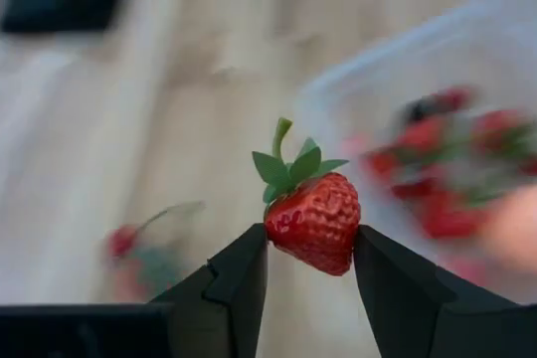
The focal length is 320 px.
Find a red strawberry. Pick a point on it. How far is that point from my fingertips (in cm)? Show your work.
Where the fingertips would meet: pixel (311, 238), depth: about 11.0 cm
Red strawberry: pixel (449, 219), depth: about 19.6 cm
Forward = object depth - fingertip depth = 19.6 - 11.0 = 8.6 cm
Right of the fingertips: about 9.3 cm
Down from the fingertips: about 0.3 cm
Total distance = sqrt(forward^2 + right^2 + down^2) = sqrt(8.6^2 + 9.3^2 + 0.3^2) = 12.7 cm
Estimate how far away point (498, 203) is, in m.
0.201
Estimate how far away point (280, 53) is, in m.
0.274
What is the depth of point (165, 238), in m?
0.207
